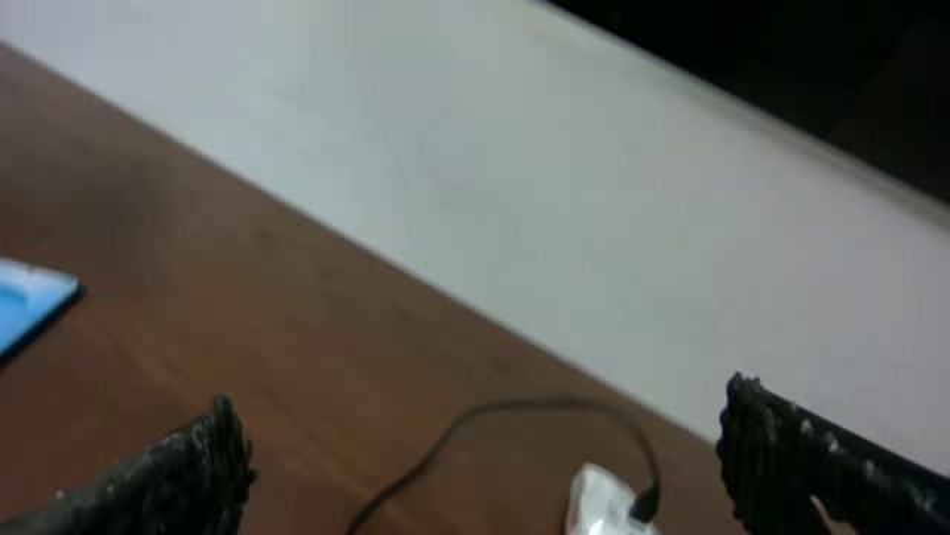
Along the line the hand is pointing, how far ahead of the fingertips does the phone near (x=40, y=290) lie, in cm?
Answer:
Approx. 26.4 centimeters.
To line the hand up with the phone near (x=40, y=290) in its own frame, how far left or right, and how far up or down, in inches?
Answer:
Left 13.6 inches; down 4.2 inches.
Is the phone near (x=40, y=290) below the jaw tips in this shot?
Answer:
No.
